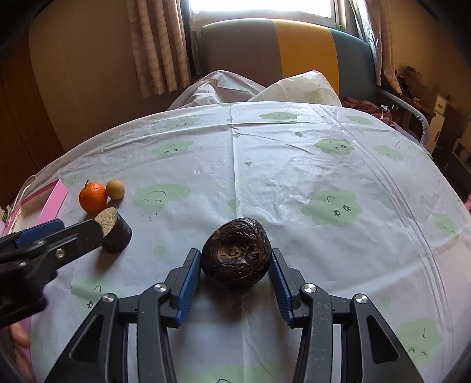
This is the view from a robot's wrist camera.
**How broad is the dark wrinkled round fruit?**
43 mm or so.

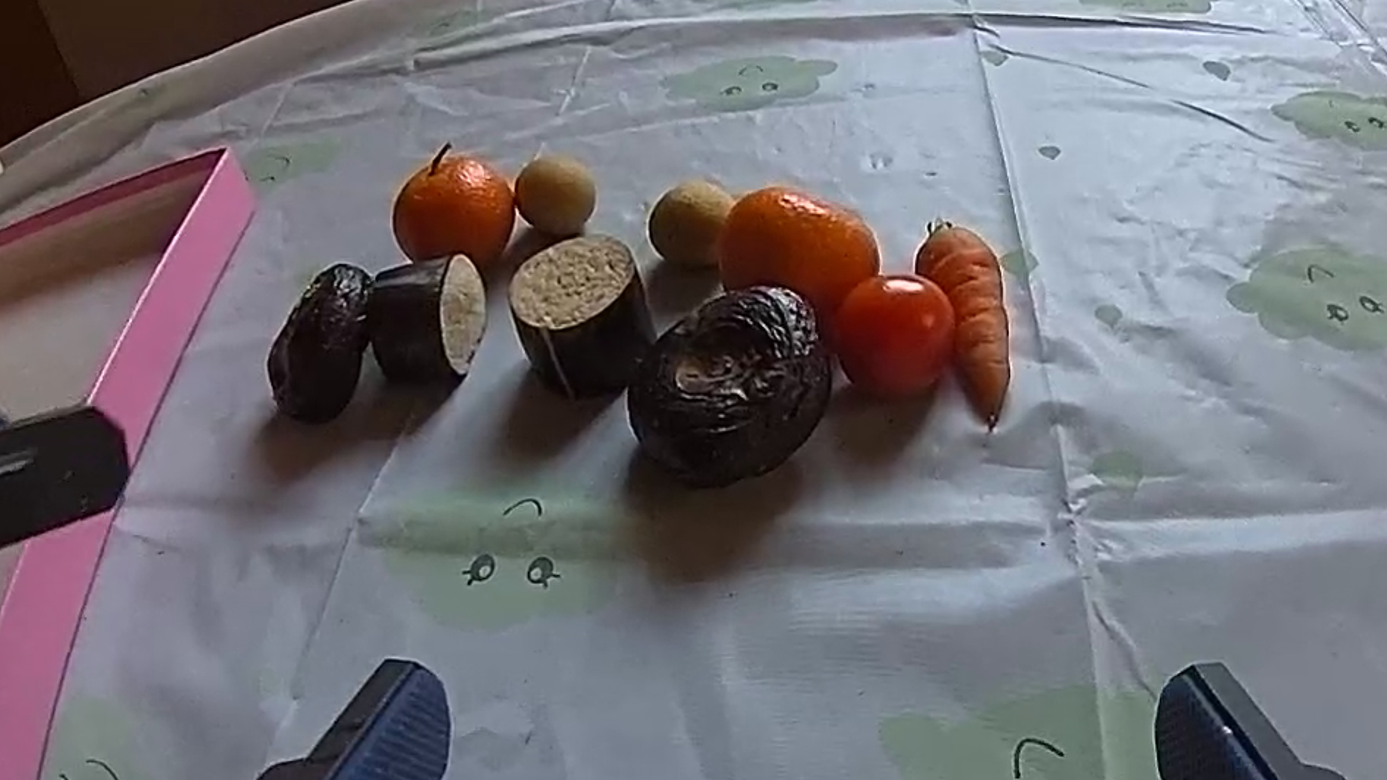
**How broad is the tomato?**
28 mm or so.

